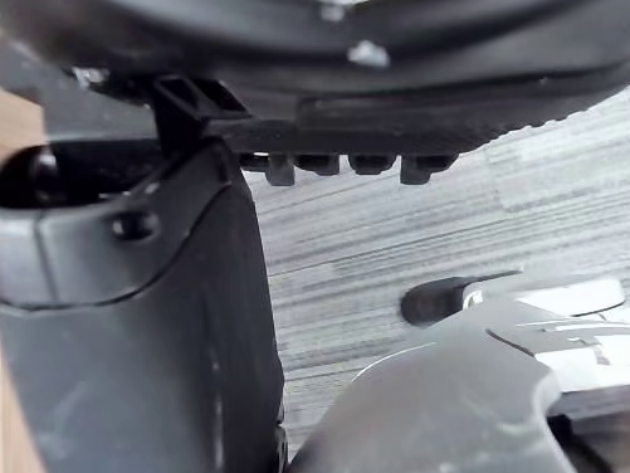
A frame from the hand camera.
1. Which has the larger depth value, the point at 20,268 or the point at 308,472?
the point at 308,472
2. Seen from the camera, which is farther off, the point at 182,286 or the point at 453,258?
the point at 453,258
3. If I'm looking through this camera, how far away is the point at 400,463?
approximately 2.5 inches
